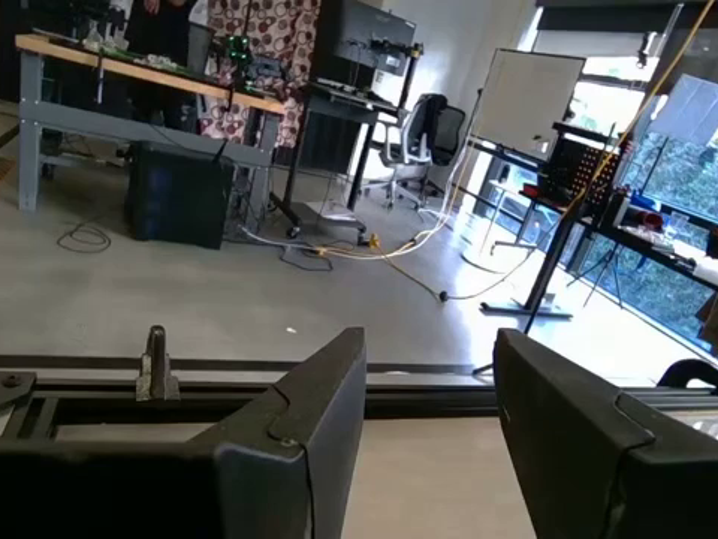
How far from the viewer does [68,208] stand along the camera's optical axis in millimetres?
2697

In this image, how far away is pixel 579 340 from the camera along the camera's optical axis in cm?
276.2

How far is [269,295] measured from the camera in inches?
92.81

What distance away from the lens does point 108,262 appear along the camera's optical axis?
227.0 cm

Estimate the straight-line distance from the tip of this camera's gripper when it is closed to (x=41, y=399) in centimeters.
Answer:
27.7

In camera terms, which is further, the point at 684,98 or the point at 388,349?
the point at 684,98

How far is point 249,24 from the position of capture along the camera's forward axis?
247.1 centimetres

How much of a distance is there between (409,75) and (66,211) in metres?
2.012

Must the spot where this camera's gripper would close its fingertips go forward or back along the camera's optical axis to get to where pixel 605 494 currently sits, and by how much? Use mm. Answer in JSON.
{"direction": "back", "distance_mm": 49}

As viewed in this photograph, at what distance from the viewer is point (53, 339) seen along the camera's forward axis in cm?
168.1

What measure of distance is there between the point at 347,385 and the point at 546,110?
11.624 feet

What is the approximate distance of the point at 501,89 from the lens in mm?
3507

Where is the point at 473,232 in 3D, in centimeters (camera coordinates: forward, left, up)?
(408.0, -97.2, 31.0)

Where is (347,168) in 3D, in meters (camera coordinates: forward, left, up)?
(3.584, 0.079, 0.742)

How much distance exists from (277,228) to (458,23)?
2273mm

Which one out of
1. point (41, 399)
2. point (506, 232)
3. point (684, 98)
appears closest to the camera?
point (41, 399)

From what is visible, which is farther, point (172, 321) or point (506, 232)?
point (506, 232)

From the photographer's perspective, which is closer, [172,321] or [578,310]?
[172,321]

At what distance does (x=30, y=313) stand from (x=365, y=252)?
1.883 metres

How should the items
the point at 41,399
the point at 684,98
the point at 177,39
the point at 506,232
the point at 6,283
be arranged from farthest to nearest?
the point at 506,232
the point at 684,98
the point at 177,39
the point at 6,283
the point at 41,399

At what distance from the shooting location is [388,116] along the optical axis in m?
2.971

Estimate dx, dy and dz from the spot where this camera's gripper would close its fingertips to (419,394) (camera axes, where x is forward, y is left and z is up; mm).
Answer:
(280, -34, -81)

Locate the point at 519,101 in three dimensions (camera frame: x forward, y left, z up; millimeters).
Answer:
(3407, -1147, 1198)

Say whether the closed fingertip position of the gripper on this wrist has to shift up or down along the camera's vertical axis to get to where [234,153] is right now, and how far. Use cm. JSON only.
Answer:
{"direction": "up", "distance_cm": 61.8}

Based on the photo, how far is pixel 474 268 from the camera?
136.33 inches

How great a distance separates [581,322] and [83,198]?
3127 millimetres

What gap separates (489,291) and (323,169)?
4.807 feet
